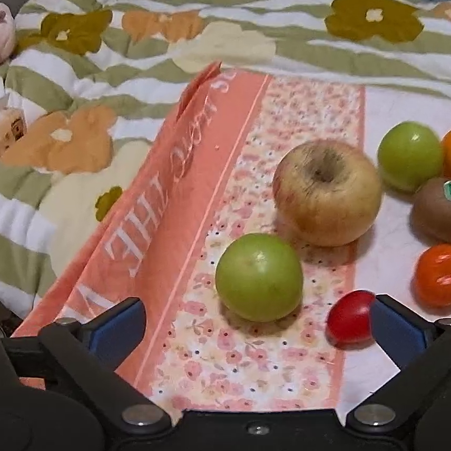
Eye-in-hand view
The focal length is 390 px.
- What's the grasp width for the green apple seen at (257,273)? Roughly is fine.
- The width across the green apple seen at (257,273) works out to 5cm.
- I want to know how far the green apple seen at (257,273) is from the camera. Roughly is fine.
- In this image, the depth of the green apple seen at (257,273) is roughly 22cm.
- What's the z-distance of the small orange seen at (442,271) from the camera? Roughly is fine.
- The small orange seen at (442,271) appears at a camera distance of 22cm.
- Estimate how far the green apple seen at (257,273) lies from the small orange seen at (442,271) in the physical scene. Roughly is fine.
- distance from the small orange seen at (442,271) to the green apple seen at (257,273) is roughly 11cm
